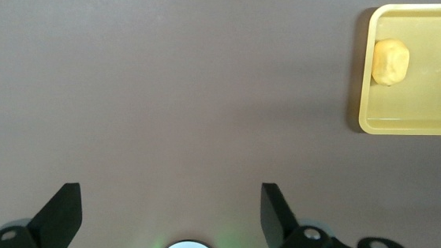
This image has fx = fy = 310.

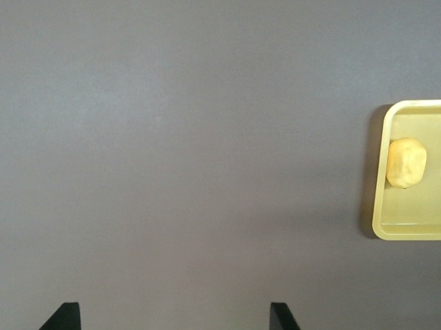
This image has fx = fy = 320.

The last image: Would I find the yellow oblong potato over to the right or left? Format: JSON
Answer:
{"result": "right"}
